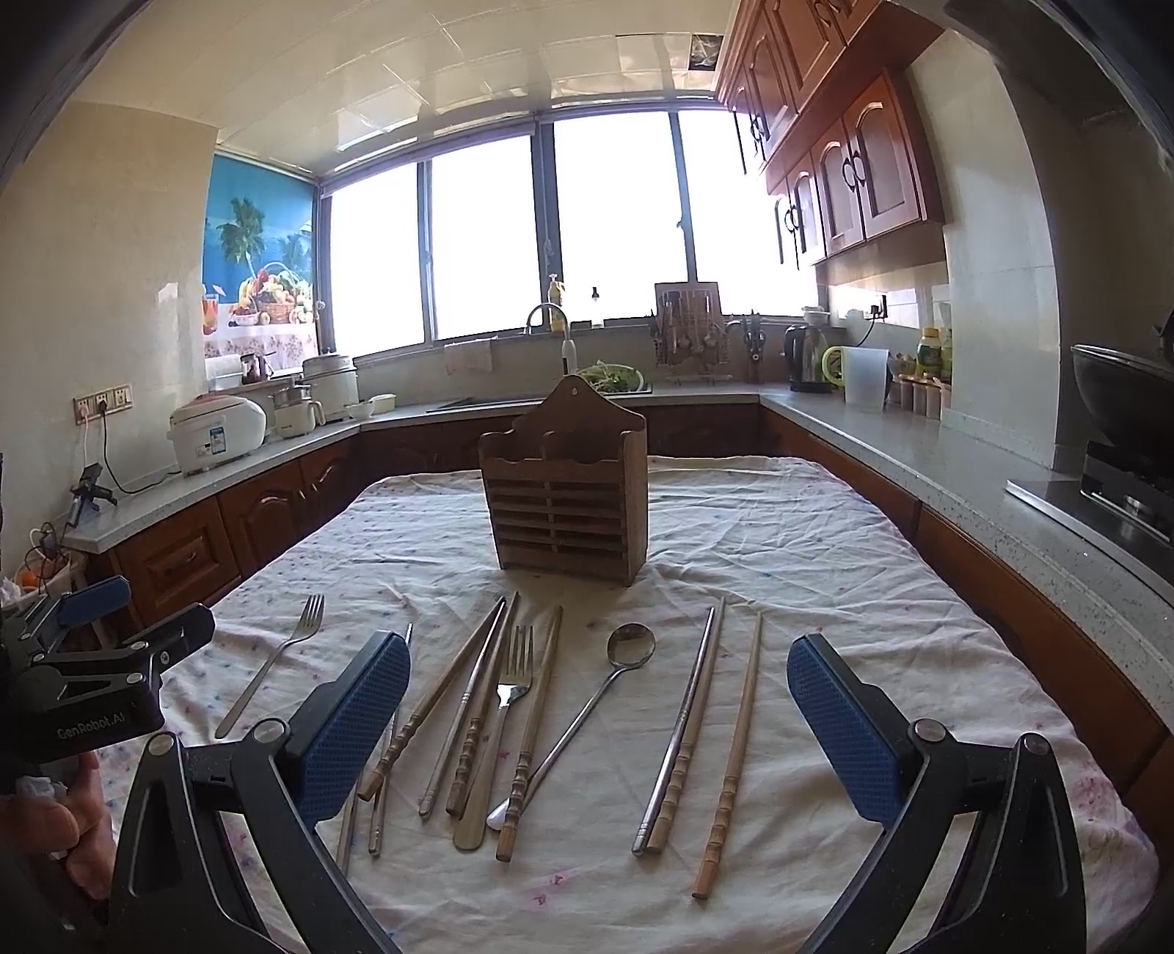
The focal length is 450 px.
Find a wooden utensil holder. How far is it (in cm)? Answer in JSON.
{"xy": [564, 478], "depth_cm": 39.8}
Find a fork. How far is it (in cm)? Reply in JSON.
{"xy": [312, 617], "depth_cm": 36.5}
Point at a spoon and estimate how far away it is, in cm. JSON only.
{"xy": [633, 643], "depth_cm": 32.1}
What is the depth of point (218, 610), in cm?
37.6
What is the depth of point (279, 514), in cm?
111.8
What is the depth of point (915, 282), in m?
1.07
